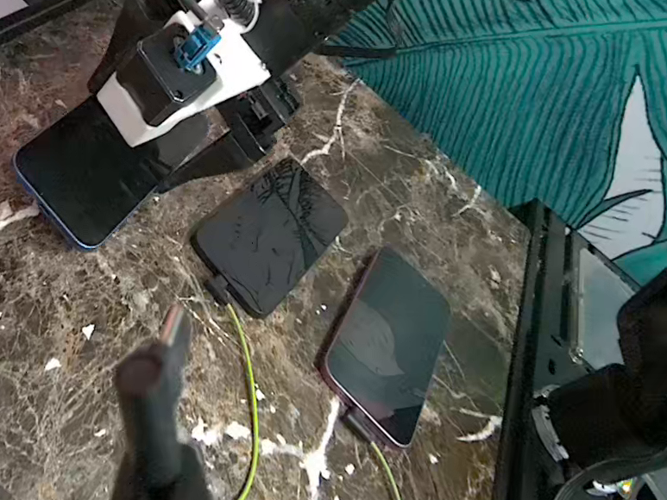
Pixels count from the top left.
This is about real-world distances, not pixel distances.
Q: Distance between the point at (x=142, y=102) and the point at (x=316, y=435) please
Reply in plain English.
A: I'd say 230 mm.
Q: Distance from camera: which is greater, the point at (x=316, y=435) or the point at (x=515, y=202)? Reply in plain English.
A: Looks like the point at (x=515, y=202).
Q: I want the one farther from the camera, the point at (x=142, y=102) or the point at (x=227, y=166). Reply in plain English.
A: That would be the point at (x=227, y=166).
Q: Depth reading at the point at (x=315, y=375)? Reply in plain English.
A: I'd say 408 mm.
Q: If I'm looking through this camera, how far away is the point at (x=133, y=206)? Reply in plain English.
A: The camera is 331 mm from the point at (x=133, y=206).
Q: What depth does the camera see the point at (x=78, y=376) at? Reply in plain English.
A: I'd estimate 296 mm.
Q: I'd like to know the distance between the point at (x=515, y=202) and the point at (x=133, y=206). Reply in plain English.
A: approx 555 mm
